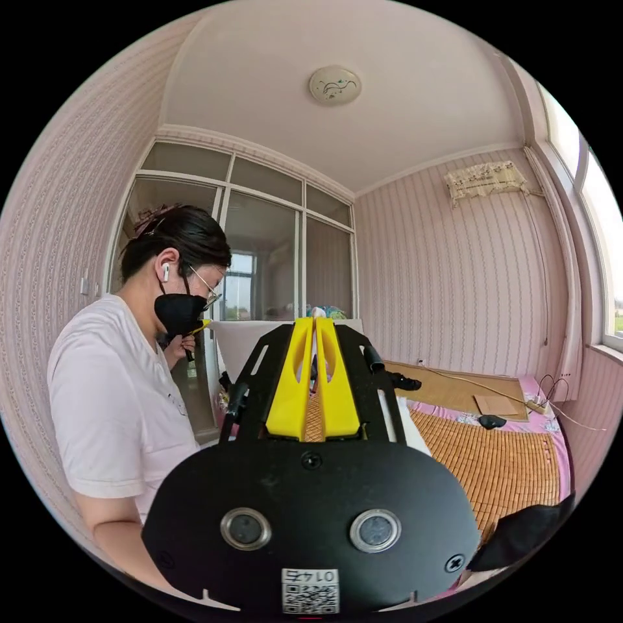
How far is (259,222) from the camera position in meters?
1.642

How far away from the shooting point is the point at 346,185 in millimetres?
2226

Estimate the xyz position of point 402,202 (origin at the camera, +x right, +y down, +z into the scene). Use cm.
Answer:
(113.1, -145.5, 185.3)

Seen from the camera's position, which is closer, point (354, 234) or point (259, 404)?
point (259, 404)

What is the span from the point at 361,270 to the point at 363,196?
3.763 feet

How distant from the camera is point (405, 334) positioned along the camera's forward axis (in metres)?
2.040

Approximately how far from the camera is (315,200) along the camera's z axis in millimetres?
2080

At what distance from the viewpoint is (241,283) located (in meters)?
1.604

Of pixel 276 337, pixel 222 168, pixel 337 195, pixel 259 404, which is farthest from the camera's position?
pixel 337 195

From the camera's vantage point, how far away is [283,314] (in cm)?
192.0

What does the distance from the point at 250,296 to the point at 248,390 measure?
5.657 ft

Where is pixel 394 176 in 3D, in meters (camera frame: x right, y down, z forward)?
(1.076, -1.861, 1.805)

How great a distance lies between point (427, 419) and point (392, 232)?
2095mm

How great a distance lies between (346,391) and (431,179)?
2.597 meters

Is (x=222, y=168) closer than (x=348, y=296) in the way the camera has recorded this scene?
Yes

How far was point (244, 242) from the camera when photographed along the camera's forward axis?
157.3 cm

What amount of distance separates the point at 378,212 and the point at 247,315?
2124 mm

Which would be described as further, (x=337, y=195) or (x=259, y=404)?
(x=337, y=195)

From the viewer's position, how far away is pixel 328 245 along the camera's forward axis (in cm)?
230.2

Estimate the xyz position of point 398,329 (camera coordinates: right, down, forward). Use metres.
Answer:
(1.068, 0.127, 2.111)

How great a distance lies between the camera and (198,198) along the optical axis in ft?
4.032

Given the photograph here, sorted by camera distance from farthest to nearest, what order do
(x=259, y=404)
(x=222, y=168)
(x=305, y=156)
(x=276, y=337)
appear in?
1. (x=305, y=156)
2. (x=222, y=168)
3. (x=276, y=337)
4. (x=259, y=404)

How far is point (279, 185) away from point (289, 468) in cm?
230.7
